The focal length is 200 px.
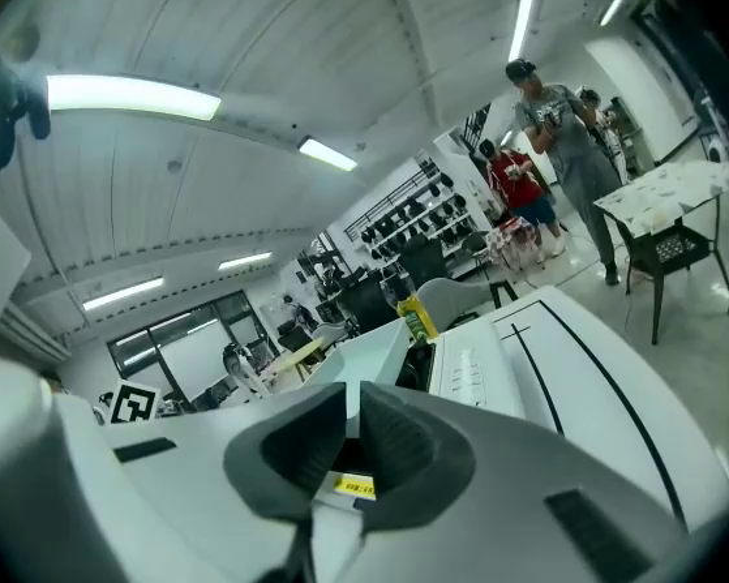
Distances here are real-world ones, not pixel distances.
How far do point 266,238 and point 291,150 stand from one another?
6.955ft

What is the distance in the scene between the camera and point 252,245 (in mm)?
3271

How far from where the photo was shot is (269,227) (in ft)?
11.106

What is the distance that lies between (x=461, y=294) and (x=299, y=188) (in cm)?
290.7

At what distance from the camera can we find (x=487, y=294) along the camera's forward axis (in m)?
0.989

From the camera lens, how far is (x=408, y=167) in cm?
694.3

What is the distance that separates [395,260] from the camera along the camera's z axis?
350.7 cm

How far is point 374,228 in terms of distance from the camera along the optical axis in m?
3.511

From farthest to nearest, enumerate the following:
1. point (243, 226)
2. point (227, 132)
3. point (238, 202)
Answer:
point (243, 226) → point (238, 202) → point (227, 132)

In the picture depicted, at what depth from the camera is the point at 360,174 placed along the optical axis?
348.6 centimetres

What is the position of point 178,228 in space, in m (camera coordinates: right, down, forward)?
(-2.385, -0.809, 1.860)

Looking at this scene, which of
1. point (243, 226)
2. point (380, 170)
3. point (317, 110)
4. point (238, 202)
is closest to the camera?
point (317, 110)

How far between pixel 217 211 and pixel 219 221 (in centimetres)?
23.3

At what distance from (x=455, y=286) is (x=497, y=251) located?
4.294 feet

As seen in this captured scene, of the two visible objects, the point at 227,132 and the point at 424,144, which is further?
the point at 424,144

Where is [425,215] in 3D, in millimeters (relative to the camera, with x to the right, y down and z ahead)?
(1017, -1239, 3072)

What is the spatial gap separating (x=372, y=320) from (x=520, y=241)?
1.798 metres

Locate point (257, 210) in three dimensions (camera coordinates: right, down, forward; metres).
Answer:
(-1.666, -1.275, 2.711)

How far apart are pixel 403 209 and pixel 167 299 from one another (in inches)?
191.29

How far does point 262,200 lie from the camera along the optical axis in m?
2.563

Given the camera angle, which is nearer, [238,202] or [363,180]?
[238,202]

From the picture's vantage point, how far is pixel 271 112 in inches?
54.53

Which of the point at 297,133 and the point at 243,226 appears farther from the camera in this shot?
the point at 243,226
